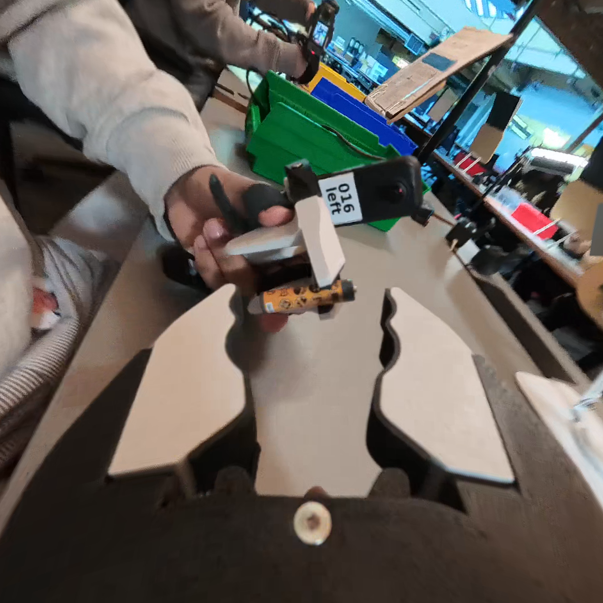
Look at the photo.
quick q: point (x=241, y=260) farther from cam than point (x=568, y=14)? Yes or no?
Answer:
no
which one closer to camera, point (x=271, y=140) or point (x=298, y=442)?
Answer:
It's point (x=298, y=442).
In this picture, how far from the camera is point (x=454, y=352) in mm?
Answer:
90 mm or so.
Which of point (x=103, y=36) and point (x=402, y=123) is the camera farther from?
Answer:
point (x=402, y=123)
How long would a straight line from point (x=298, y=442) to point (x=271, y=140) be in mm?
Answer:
Roughly 397 mm in a straight line.
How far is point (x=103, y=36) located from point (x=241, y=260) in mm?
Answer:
Somewhere around 232 mm.
